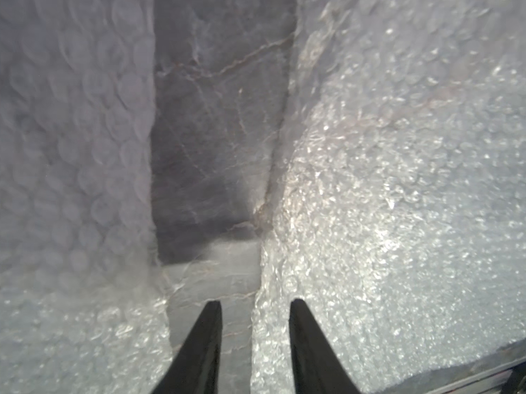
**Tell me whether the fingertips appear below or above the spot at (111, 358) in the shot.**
Above.

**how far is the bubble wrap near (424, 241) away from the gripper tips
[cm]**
About 12.2 cm.

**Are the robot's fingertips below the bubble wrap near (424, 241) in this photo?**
Yes.

